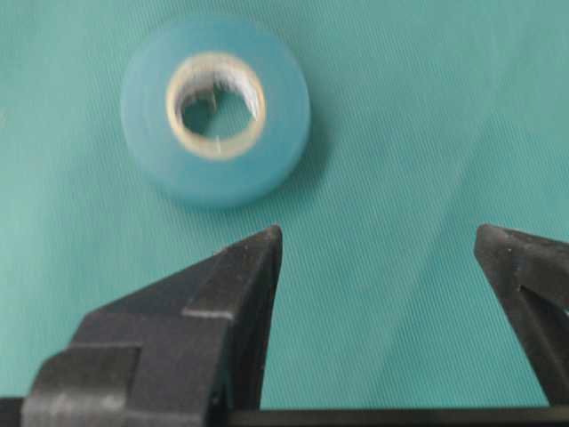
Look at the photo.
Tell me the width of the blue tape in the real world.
7.1 cm
